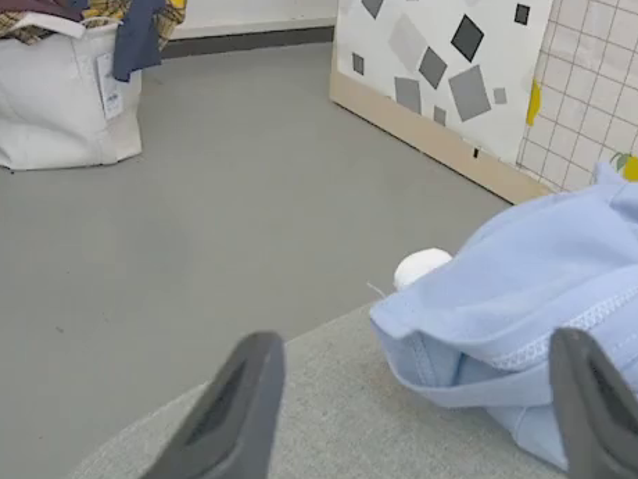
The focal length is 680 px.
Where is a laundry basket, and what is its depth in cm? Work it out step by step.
Position in the image: (33, 95)
Edge pixels: (29, 44), (47, 168)
Size in the image = √((47 − 29)² + (168 − 44)²) = 125 px
Physical size ≈ 21.9 cm
Distance = focal length × physical size ÷ size in the image = 680 × 21.9 ÷ 125 = 119.1 cm
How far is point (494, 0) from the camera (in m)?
1.19
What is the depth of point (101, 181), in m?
1.24
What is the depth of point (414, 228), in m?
1.23
